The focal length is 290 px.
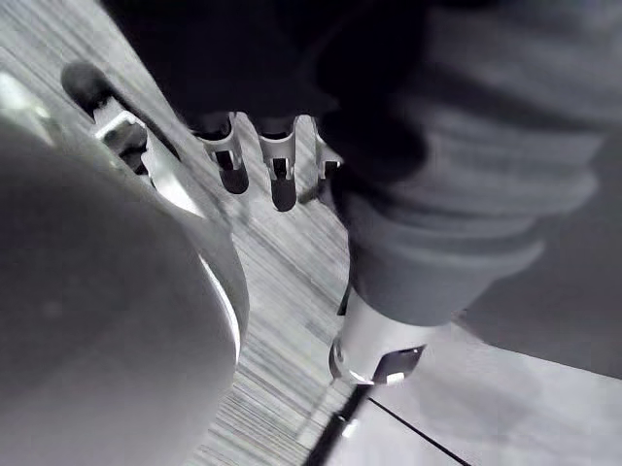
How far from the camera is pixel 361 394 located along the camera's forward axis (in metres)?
0.709

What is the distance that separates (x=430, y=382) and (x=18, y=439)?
653 millimetres

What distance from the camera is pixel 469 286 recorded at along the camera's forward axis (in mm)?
70

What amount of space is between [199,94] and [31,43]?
607mm

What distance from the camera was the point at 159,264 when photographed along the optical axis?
4.97 inches

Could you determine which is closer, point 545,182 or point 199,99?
point 545,182

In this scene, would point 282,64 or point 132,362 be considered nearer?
point 282,64

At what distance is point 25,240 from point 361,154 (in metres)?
0.102

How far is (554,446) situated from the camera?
40.3 cm

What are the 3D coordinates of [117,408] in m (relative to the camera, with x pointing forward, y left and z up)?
(0.102, 0.070, -0.058)

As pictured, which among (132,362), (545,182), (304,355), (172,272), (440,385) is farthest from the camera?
(304,355)

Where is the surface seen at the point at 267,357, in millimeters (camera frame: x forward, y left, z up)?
(650, 114, -255)

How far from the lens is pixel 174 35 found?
6.1 centimetres

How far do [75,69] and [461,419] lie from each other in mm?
863

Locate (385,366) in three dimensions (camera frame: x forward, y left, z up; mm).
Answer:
(115, -26, -48)

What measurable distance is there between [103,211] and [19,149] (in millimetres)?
33

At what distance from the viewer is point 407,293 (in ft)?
0.254

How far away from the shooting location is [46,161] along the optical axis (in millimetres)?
107

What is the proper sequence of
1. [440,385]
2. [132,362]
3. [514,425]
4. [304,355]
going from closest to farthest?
[132,362] → [514,425] → [440,385] → [304,355]

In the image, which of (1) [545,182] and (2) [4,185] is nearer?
(1) [545,182]

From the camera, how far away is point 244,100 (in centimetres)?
7.7

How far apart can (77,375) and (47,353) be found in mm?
12

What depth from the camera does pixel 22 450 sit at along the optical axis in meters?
0.081
